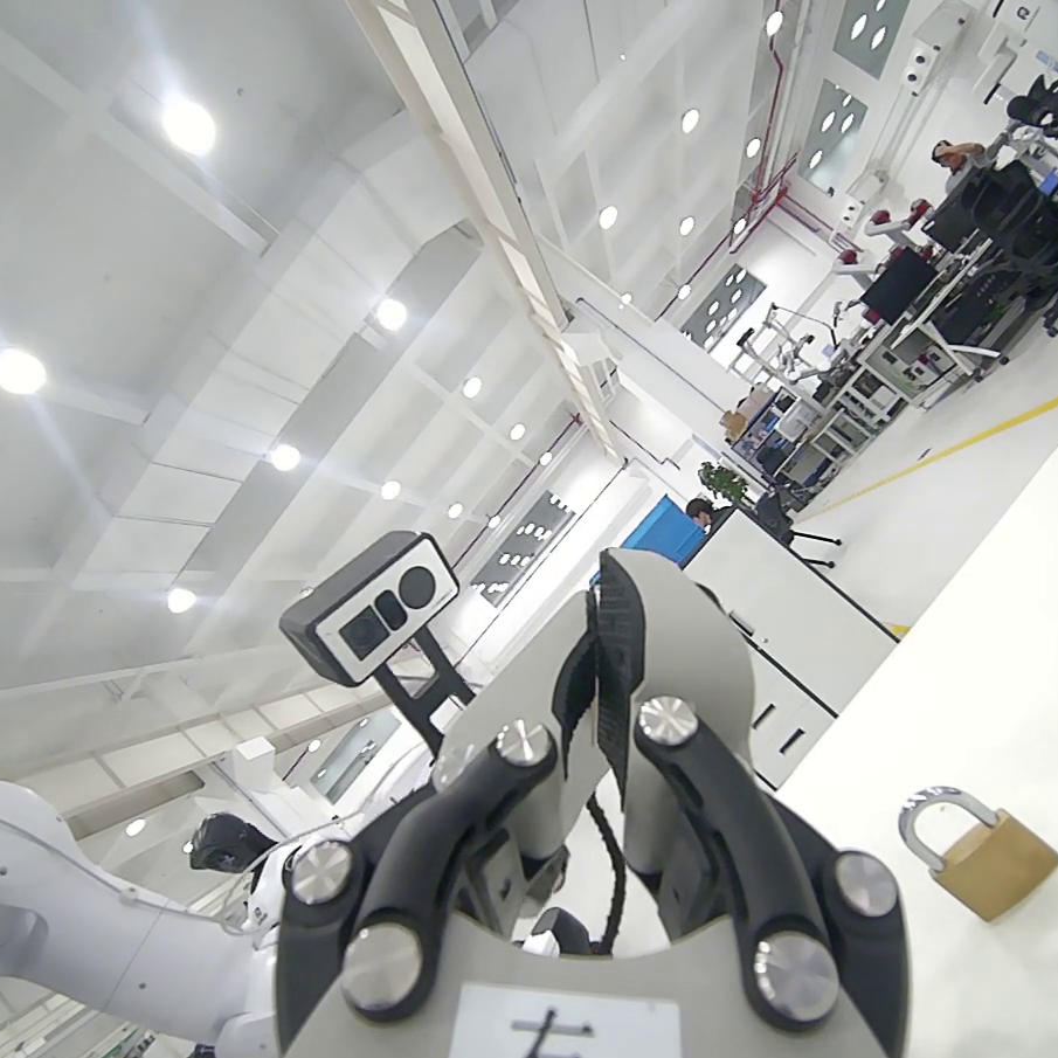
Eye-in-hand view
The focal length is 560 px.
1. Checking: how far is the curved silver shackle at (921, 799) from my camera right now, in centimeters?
It's about 24.4 centimeters away.
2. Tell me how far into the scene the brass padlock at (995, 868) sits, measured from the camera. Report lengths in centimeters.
I'd estimate 23.2 centimeters.
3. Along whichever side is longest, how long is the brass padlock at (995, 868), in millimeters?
About 64 millimeters, I think.
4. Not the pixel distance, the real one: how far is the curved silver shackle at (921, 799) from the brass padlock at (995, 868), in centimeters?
Somewhere around 4.0 centimeters.
